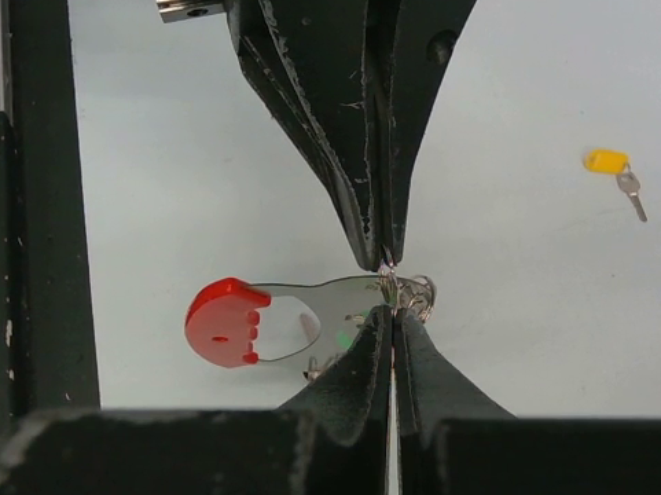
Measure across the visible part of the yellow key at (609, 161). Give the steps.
Physical size: about 4.4 cm
Opposite edges: (584, 158), (627, 164)
Size in the image = sqrt((627 - 584)^2 + (164 - 158)^2) = 43 px
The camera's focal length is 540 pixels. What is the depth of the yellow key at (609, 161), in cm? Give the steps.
Depth = focal length * physical size / size in the image = 540 * 4.4 / 43 = 55.3 cm
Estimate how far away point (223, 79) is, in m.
0.422
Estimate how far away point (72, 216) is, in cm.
34.9
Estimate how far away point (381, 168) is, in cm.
14.7
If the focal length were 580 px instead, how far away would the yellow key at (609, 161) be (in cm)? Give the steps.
Depth = focal length * physical size / size in the image = 580 * 4.4 / 43 = 59.3 cm
